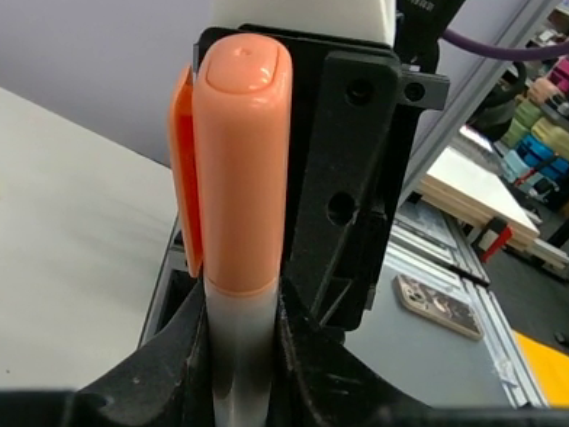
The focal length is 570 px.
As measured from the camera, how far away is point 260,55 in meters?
0.085

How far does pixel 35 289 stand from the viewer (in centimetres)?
50.7

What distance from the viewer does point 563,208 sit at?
14.581ft

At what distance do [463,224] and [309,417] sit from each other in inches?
48.22

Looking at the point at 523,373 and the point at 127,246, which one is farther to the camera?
the point at 523,373

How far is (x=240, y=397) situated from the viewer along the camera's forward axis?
0.128 meters

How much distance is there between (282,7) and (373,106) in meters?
0.043

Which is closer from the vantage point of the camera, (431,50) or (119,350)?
(431,50)

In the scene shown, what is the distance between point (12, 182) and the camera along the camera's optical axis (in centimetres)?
60.7

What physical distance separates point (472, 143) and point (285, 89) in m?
1.564

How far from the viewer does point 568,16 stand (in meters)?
5.593

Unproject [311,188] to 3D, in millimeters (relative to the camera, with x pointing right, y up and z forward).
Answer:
(7, 7, 163)

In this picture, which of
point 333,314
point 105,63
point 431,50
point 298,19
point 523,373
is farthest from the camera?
point 523,373

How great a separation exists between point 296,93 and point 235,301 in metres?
0.080

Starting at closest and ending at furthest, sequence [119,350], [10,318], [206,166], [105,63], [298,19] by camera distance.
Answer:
1. [206,166]
2. [298,19]
3. [10,318]
4. [119,350]
5. [105,63]

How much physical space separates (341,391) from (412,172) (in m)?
0.818

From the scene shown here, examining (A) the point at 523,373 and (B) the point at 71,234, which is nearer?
(B) the point at 71,234

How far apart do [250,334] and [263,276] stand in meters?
0.017

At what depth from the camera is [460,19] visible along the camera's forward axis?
77.2cm

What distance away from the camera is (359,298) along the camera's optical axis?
204 millimetres

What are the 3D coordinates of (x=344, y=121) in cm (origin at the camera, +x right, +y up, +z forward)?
(1.6, 2.6, 16.0)

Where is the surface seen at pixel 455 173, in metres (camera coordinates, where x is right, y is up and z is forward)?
(0.363, 0.085, 1.241)

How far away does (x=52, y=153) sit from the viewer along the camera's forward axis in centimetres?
69.0
